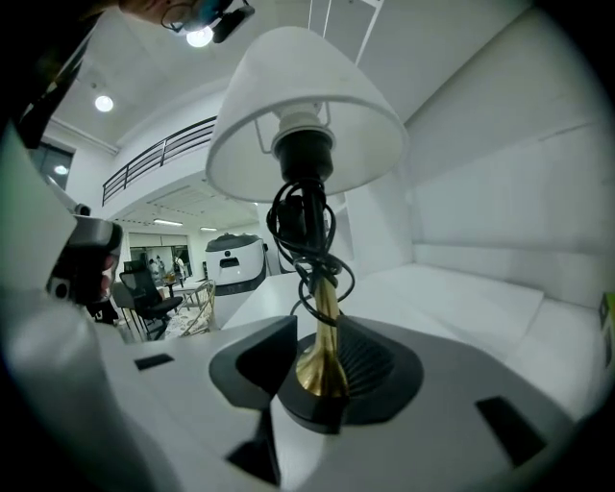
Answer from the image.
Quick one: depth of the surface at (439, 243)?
35.7 centimeters.
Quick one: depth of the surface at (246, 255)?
119.5 centimeters.
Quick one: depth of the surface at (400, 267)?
43.8 centimeters.
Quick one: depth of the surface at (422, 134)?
31.3 centimeters.
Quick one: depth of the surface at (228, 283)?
110.7 centimeters.
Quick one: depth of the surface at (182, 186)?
222.6 centimeters.
